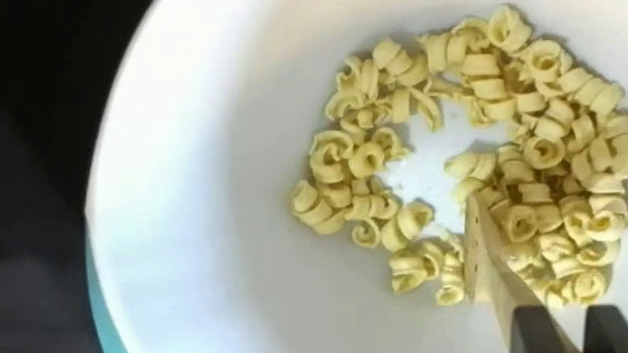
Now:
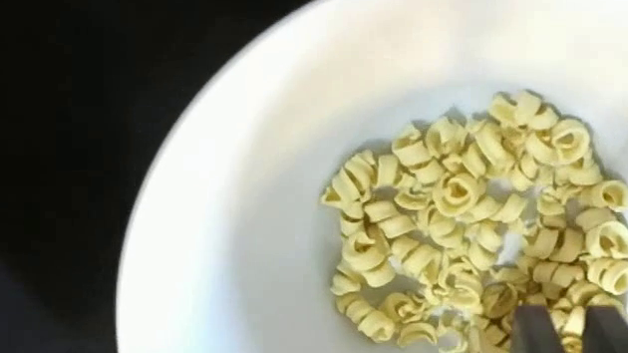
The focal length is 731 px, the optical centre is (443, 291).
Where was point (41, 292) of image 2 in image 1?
[52, 177]
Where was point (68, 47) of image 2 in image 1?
out of view
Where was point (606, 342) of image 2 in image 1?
on the gripper
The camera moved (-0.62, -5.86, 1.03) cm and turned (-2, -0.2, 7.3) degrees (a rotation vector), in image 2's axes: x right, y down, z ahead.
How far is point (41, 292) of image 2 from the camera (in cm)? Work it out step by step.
In image 1: (52, 177)
Lens distortion: small
With the camera's turn undone = (52, 177) rotated by (2, 0.2, -7.3) degrees = (40, 202)
Disparity in y = 202 - 292 = -90 px
Pixels from centre = 202 - 291 = -89 px
Depth = (focal length × move down - pixels from centre × move ahead) / disparity = (731 × (-5.86) - (-89) × 1.03) / (-90) = (-4283.66 - (-91.67)) / (-90) = -4191.99 / (-90) = 46.6 cm
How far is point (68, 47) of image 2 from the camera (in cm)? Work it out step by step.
In image 1: out of view, so can't triangulate
Estimated depth ≈ 39.8 cm
